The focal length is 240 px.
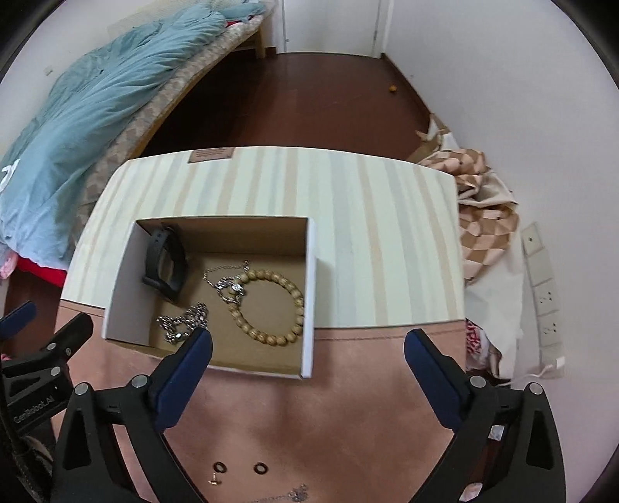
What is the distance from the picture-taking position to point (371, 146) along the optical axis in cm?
97.5

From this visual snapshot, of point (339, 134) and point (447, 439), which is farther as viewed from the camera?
point (339, 134)

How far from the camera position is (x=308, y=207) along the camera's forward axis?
0.278 m

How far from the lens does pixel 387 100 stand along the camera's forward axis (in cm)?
117.1

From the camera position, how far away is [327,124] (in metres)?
1.030

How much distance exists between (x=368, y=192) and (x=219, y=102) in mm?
1388

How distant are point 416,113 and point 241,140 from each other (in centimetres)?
102.8

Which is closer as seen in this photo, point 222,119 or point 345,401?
point 345,401

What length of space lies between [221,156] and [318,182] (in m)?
0.155

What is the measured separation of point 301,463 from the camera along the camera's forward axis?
6.65 inches

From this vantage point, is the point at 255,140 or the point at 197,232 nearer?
the point at 197,232

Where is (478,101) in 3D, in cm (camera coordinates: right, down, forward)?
(68.0, -64.0, 59.5)

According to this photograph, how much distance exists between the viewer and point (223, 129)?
1026 mm

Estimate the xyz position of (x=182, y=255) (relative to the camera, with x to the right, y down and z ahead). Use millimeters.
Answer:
(-128, -8, 221)

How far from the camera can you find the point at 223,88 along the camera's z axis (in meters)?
1.241

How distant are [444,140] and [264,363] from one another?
879 mm

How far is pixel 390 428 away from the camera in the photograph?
182 mm

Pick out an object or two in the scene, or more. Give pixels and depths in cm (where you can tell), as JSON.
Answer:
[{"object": "checked cloth", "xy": [484, 217], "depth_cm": 53.2}, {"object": "fine chain", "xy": [294, 495]}]
